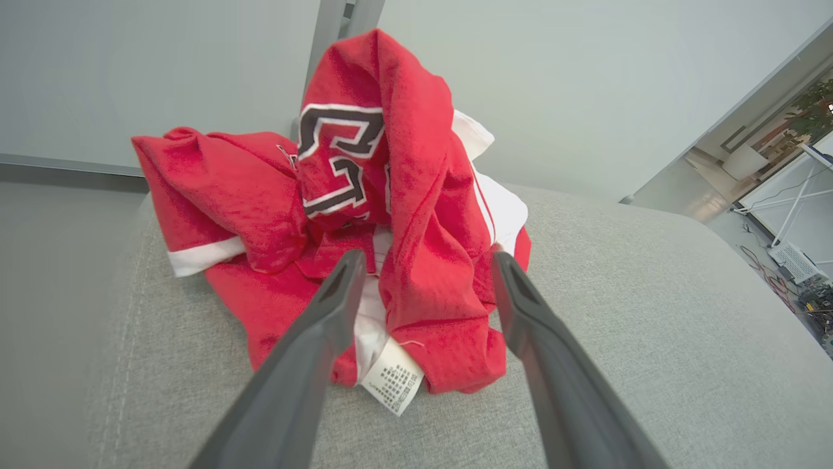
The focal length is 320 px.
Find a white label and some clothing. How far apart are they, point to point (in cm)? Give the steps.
White label: at (392, 378), depth: about 15.6 cm
Clothing: at (403, 163), depth: about 12.0 cm
Offset in the image plane: about 9.8 cm
Depth offset = 15.6 - 12.0 = 3.6 cm
Total distance = sqrt(offset in the image plane^2 + depth offset^2) = sqrt(9.8^2 + 3.6^2) = 10.4 cm
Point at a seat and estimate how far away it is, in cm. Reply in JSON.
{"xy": [617, 312], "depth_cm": 31.8}
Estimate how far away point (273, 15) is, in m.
0.421
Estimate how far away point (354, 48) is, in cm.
12.9
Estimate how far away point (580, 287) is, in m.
0.323
